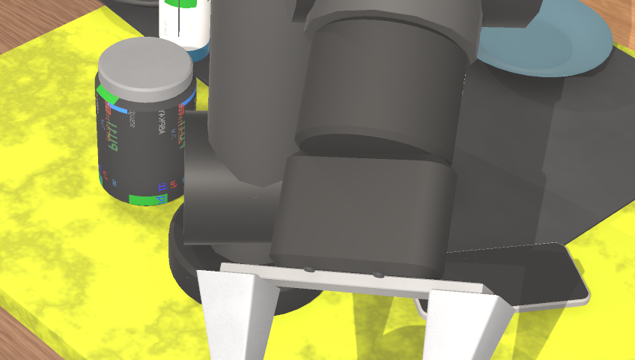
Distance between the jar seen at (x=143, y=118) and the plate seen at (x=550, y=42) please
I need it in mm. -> 519
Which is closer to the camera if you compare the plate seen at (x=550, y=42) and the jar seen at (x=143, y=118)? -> jar
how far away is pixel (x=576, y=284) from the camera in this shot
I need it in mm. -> 1071
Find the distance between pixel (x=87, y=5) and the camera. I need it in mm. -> 2582
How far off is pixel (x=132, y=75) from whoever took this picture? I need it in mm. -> 1047
